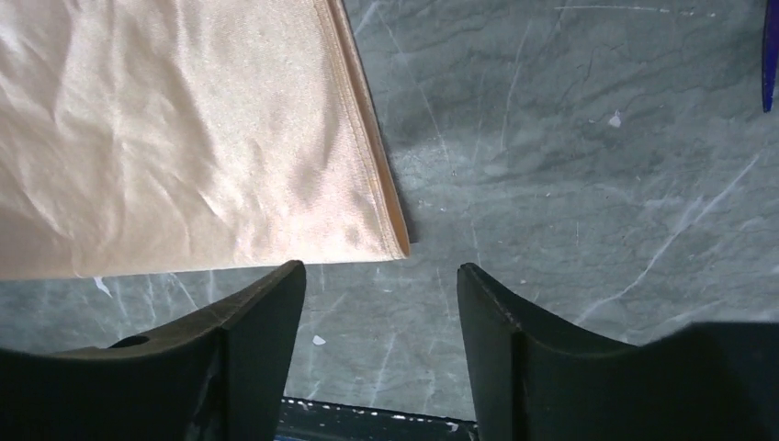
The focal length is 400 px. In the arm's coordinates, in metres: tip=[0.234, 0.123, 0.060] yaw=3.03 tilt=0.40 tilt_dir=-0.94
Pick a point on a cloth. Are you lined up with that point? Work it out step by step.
Cloth: pixel (193, 160)
Spot straight below the gripper: (415, 200)
Gap right in the picture ~ -0.120 m
Gap up in the picture ~ 0.008 m
Picture right, in the arm's axes = (cos(yaw), sin(yaw)) = (cos(3.03), sin(3.03)) = (-0.994, 0.111)
Picture up, in the arm's axes = (-sin(yaw), cos(yaw)) = (-0.111, -0.994)
Move = gap right * picture right + gap up * picture up = -0.120 * (-0.994, 0.111) + 0.008 * (-0.111, -0.994) = (0.118, -0.021) m
Target = tip + move = (0.234, 0.123) + (0.118, -0.021) = (0.352, 0.102) m
Length of the move = sqrt(0.118**2 + (-0.021)**2) = 0.120 m
Lined up (within 0.02 m)? 0.120 >= 0.02, so no
